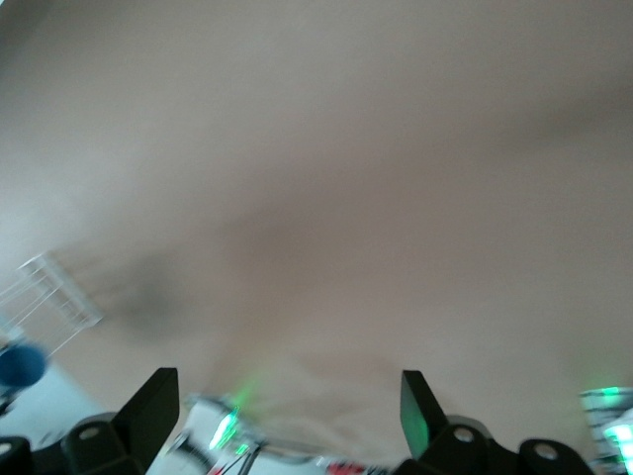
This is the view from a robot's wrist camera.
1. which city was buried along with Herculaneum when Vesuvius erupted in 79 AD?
Pompeii
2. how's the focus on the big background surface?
soft and blurry
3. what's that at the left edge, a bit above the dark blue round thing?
It's a white wire rack or basket-like frame.
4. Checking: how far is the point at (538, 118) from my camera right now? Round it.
It's about 17 inches away.
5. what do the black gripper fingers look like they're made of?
They look like black plastic with metal screws.
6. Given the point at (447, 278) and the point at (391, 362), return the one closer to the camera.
The point at (447, 278) is in front.
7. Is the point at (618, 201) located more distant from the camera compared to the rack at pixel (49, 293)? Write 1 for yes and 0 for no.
0
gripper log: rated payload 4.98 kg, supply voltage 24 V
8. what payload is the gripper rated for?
4.98 kg
